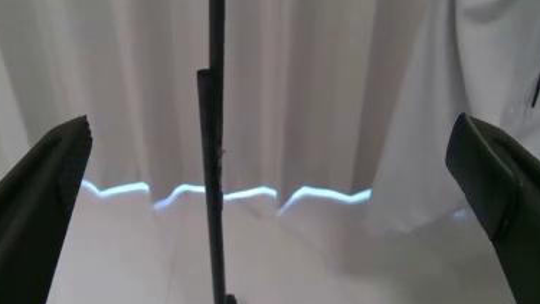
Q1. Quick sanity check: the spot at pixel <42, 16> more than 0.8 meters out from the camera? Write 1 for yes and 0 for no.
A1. 1

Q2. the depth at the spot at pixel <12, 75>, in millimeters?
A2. The depth is 1313 millimeters.

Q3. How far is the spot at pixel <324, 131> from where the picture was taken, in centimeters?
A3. About 149.7 centimeters from the camera.

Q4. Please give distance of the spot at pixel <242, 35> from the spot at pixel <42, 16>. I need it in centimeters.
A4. Straight line: 56.9 centimeters.

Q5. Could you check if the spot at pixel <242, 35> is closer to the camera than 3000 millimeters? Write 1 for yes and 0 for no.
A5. 1

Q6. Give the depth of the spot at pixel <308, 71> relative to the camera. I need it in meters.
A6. The spot at pixel <308, 71> sits about 1.380 meters away.

